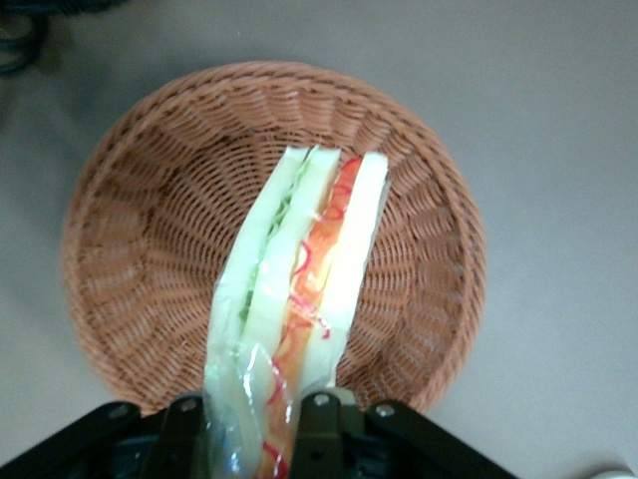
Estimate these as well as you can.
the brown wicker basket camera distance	301 millimeters
